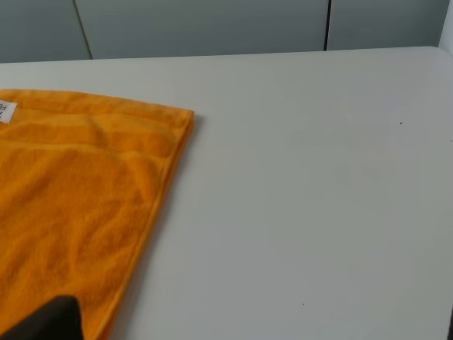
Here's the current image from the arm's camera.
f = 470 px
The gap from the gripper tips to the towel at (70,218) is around three hundred seventy-eight millimetres.
